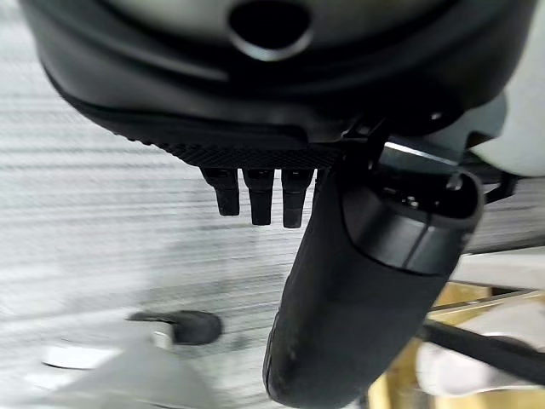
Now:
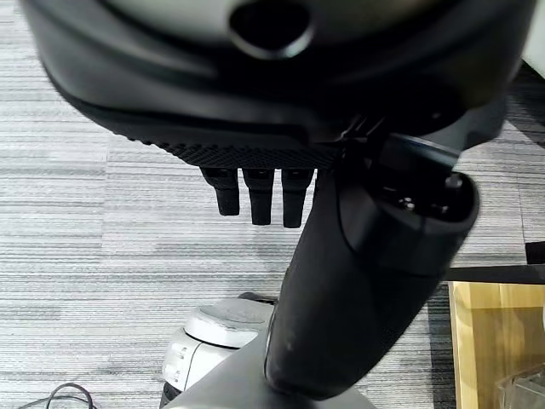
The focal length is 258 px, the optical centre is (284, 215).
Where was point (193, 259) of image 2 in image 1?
[95, 314]
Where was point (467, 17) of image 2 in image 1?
on the gripper
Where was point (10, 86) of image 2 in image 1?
out of view
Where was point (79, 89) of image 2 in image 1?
on the gripper
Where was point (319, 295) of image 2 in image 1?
on the gripper
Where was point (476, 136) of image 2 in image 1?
on the gripper
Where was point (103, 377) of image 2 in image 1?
out of view
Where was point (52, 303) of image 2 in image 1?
out of view
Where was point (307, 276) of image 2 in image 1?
on the gripper
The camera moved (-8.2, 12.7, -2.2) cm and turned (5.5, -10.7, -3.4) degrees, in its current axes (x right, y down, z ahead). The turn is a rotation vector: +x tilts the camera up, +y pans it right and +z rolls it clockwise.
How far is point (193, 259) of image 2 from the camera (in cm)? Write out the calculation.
Match in image 1: (95, 314)
Lens distortion: small
Corrected for the turn = (95, 314) rotated by (-5.5, 10.7, 3.4) degrees = (150, 321)
Shift in y = 321 - 259 = 62 px
Pixels from centre = 321 - 215 = 106 px
Depth = (focal length * move down - pixels from centre * move ahead) / shift = (258 * 12.7 - 106 * (-2.2)) / 62 = (3276.6 - (-233.2)) / 62 = 3509.8 / 62 = 56.6 cm
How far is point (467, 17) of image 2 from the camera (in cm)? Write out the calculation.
Match in image 1: it moves with the camera, so can't triangulate
Depth by eye: about 4.3 cm
